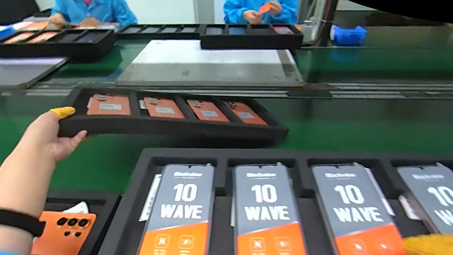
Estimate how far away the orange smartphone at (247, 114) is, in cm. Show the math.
Edge pixels: (223, 101), (266, 124)
Actual size parallel to the image plane ≈ 14.0 cm
Apparent size = √((266 - 223)² + (124 - 101)²) = 49 px
Focal length ≈ 230 px
Distance = focal length × actual size / apparent size = 230 × 14.0 / 49 = 65.7 cm
